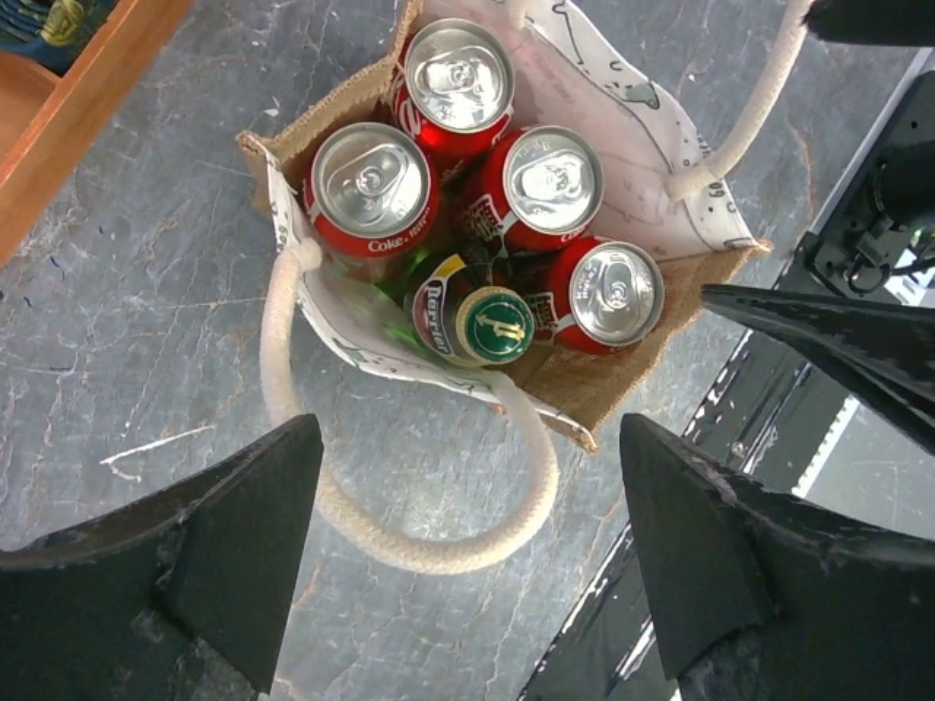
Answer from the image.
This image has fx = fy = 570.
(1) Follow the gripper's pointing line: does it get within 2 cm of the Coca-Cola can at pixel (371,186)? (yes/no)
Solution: No.
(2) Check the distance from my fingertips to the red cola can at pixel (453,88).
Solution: 18.4 cm.
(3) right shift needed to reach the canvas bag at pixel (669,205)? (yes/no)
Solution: Yes.
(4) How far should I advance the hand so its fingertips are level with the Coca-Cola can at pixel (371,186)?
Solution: 14.3 cm.
